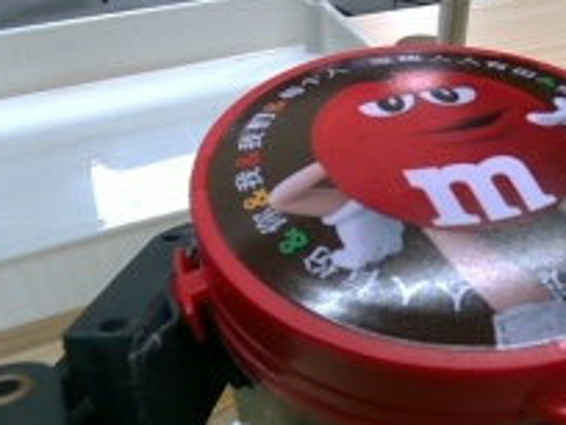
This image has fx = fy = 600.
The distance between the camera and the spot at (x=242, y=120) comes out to 88 mm.
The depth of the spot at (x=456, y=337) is 56 mm.
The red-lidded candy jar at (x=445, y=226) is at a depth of 66 mm.
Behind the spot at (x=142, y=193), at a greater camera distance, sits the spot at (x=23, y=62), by 67 mm.
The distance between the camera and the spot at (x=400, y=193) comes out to 72 mm.
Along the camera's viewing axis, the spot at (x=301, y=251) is 66 mm out.
